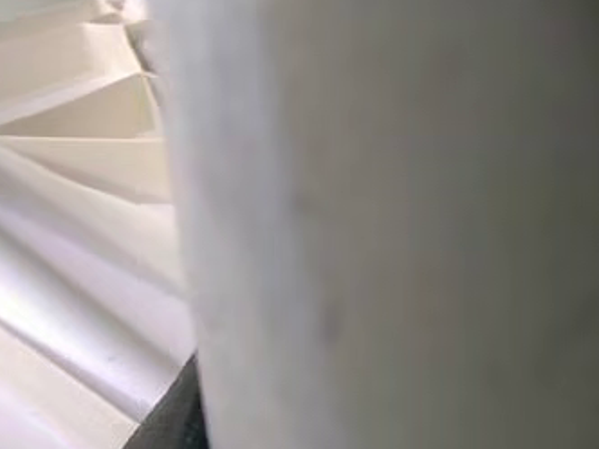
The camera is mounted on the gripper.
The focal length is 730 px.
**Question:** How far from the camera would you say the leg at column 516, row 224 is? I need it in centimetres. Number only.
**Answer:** 4.5

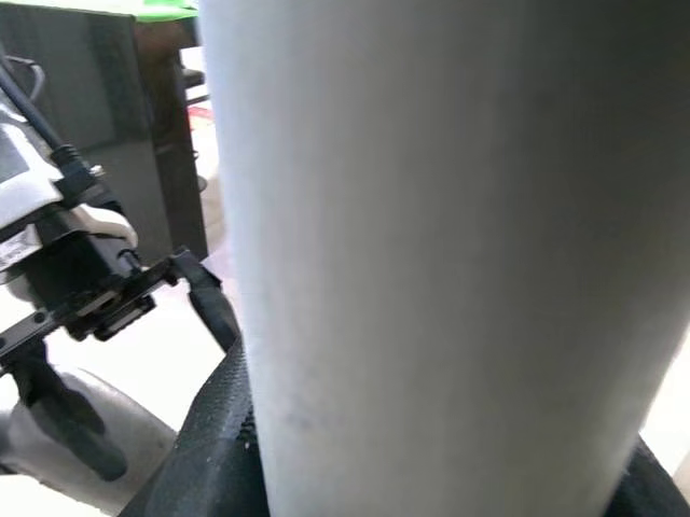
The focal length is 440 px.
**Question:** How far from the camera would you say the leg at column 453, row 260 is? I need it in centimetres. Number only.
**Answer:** 4.4

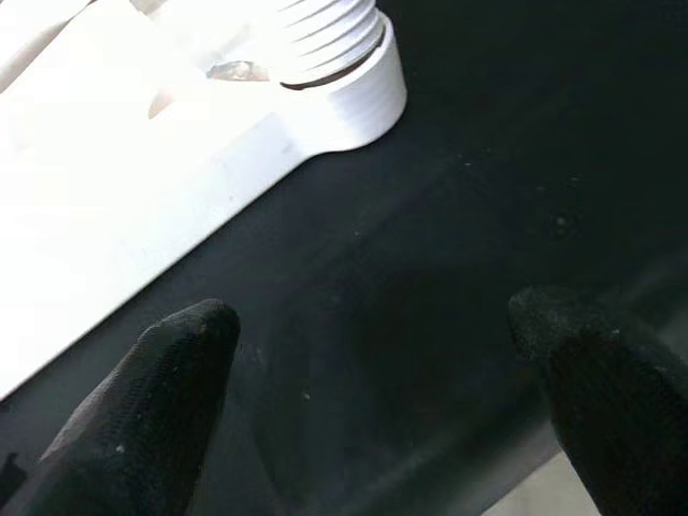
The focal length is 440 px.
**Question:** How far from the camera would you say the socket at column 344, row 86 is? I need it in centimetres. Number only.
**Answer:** 16.3

